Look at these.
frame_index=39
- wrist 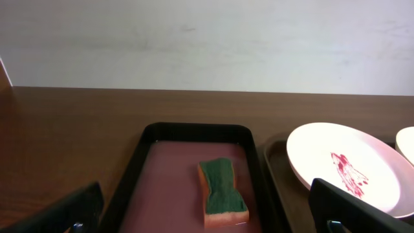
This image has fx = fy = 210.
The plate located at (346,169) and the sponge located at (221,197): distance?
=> 0.219 m
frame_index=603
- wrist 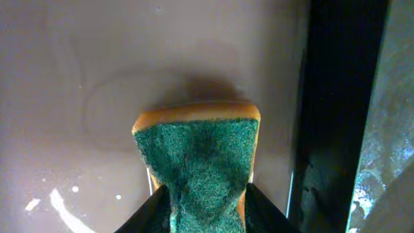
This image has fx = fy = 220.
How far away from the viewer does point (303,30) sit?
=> 0.104 m
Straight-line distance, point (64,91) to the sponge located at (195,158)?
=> 0.075 m
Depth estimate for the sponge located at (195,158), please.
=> 0.092 m
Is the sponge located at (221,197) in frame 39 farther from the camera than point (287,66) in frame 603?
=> Yes
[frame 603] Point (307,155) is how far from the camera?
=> 0.106 m
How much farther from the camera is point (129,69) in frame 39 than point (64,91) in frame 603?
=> 0.495 m
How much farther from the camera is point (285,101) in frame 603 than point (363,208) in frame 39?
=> 0.045 m
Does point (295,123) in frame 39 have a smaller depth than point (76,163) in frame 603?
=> No
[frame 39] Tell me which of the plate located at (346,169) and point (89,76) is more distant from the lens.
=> Point (89,76)
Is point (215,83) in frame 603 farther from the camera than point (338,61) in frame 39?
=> No
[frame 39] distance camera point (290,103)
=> 0.583 m
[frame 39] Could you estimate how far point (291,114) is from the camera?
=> 0.526 m
